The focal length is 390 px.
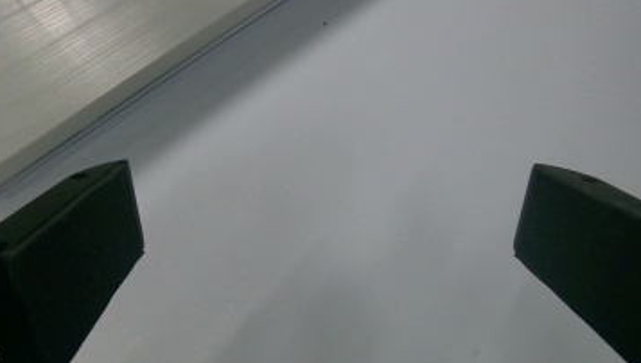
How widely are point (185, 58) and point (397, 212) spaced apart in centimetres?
14.3

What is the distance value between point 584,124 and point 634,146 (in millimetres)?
20

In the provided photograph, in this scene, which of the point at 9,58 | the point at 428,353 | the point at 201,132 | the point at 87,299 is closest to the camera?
the point at 87,299

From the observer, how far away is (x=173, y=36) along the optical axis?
212 mm

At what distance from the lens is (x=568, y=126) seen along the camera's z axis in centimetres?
17.6

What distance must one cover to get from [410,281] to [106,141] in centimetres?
15.8

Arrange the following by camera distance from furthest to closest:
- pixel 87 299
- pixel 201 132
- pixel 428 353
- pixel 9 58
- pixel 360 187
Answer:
1. pixel 9 58
2. pixel 201 132
3. pixel 360 187
4. pixel 428 353
5. pixel 87 299

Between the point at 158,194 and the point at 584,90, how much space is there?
0.20 metres

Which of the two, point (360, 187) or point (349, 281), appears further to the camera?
point (360, 187)

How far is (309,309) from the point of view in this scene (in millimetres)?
139

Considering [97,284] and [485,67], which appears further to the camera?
[485,67]

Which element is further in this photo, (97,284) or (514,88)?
(514,88)

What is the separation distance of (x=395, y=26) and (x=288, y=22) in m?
0.06

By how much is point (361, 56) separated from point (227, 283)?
0.14 m

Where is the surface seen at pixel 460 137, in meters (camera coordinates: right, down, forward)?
(0.062, -0.020, 0.177)

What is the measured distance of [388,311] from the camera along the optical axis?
137 millimetres

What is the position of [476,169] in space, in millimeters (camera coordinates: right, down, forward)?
(65, -5, 167)

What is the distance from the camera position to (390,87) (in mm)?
197

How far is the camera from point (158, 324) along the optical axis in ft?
0.46

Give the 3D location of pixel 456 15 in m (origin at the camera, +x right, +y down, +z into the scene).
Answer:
(0.077, -0.094, 0.225)

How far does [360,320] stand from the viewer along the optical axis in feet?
0.45

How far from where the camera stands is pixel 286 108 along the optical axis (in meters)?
0.19

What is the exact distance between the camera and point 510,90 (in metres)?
0.19
